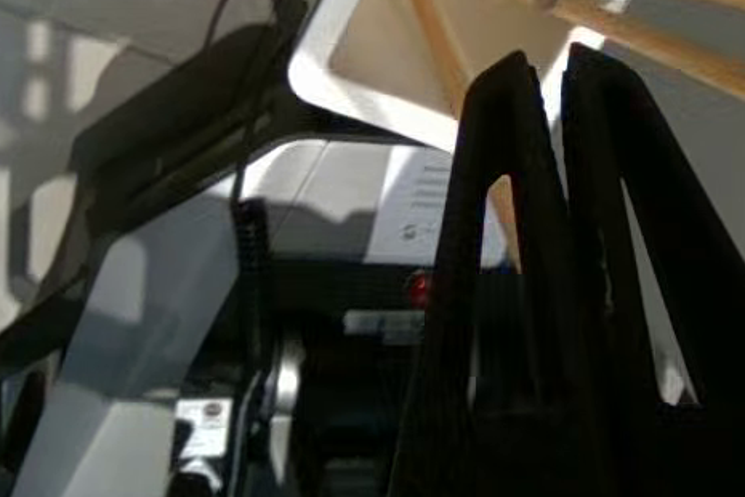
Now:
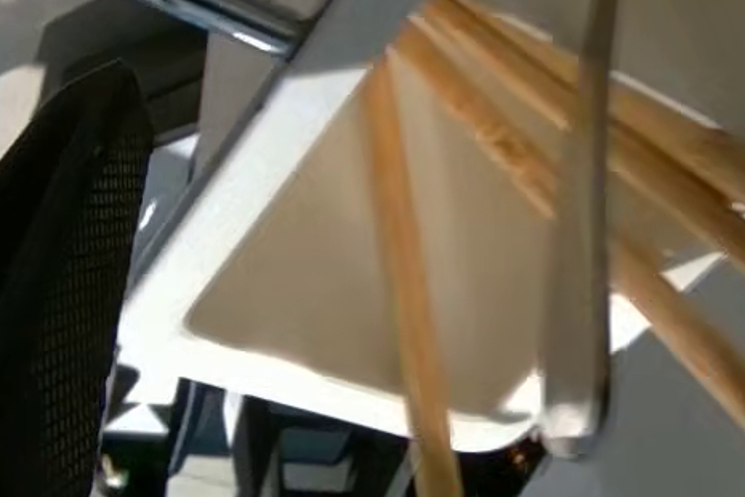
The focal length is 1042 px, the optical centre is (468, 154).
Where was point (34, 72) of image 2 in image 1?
[67, 181]
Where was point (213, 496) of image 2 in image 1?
out of view
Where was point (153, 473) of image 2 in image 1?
out of view
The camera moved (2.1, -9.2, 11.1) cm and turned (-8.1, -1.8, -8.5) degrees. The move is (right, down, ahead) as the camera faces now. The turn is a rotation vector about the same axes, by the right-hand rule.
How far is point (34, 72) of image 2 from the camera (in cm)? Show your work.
Same point in image 1: (67, 181)
Lens distortion: small
With the camera's turn undone = (67, 181) rotated by (8.1, 1.8, 8.5) degrees = (112, -23)
Parallax in y = -23 - 72 = -95 px
Pixels from centre = -23 - 154 = -177 px
Depth = (focal length * move down - pixels from centre * move ahead) / parallax = (1042 * (-9.2) - (-177) * 11.1) / (-95) = (-9586.4 - (-1964.7)) / (-95) = -7621.7 / (-95) = 80.2 cm
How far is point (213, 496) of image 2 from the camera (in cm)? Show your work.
Same point in image 1: out of view, so can't triangulate
Estimated depth ≈ 118.9 cm
